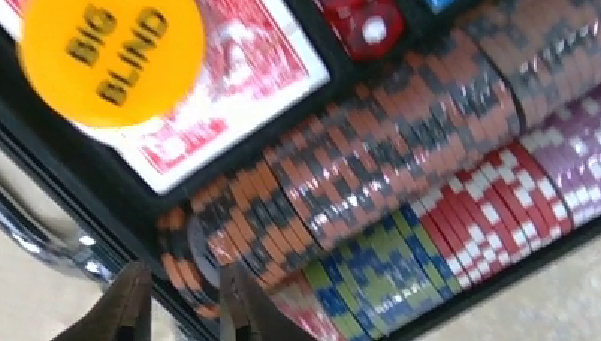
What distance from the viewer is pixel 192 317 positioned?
0.209 meters

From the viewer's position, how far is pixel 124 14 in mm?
164

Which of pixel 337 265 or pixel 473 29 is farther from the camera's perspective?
pixel 337 265

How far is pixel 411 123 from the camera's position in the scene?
191 millimetres

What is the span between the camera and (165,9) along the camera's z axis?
6.55 inches

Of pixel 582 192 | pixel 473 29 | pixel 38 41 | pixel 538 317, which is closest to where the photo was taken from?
pixel 38 41

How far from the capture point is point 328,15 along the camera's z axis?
0.620ft

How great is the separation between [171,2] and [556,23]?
102 millimetres

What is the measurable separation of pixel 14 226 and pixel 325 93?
0.117m

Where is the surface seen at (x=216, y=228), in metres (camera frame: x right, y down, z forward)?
(-0.026, 0.018, 0.197)

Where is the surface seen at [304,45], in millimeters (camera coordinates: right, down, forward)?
(0, -36, 191)

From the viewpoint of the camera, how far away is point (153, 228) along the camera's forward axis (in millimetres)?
200

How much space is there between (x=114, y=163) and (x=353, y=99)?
2.91 inches

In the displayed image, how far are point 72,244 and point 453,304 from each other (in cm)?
13.7

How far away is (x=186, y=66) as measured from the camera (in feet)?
0.572

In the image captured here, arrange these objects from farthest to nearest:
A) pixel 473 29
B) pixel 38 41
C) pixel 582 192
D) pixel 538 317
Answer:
pixel 538 317, pixel 582 192, pixel 473 29, pixel 38 41

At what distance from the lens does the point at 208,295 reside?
0.200 meters

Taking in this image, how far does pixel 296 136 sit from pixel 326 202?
22 millimetres

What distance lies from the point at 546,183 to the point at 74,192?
0.141 m

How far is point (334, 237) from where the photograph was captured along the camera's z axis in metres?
0.200

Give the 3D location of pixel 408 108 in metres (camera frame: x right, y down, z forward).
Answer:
(0.029, -0.017, 0.191)

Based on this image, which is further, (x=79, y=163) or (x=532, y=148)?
(x=532, y=148)

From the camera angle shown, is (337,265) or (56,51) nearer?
(56,51)
